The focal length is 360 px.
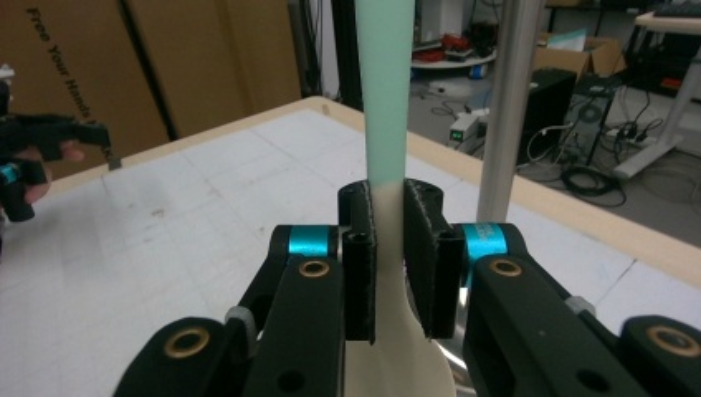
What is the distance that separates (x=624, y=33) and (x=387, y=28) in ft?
10.020

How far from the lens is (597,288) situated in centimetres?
30.5

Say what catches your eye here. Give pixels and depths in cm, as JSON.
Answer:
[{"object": "upright spatula", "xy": [386, 91], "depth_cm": 8.7}]

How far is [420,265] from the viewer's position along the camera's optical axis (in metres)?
0.084

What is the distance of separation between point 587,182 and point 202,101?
1.823 m

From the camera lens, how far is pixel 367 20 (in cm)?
8.1

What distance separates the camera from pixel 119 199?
19.95 inches

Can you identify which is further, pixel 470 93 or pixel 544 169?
pixel 470 93

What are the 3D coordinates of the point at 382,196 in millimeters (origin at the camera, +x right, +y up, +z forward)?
(9, 1, 99)

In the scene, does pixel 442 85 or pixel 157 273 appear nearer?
pixel 157 273

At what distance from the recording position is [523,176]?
1.590 m

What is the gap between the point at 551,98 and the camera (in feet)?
5.059

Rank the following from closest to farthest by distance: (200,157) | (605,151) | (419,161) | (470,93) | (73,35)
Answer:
1. (419,161)
2. (200,157)
3. (73,35)
4. (605,151)
5. (470,93)

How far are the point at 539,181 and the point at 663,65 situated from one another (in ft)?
4.631

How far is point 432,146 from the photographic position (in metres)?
0.551

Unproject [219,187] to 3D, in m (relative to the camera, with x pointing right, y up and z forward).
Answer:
(-0.186, 0.014, 0.510)

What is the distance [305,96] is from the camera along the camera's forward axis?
220.0 centimetres

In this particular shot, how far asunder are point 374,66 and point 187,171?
541mm
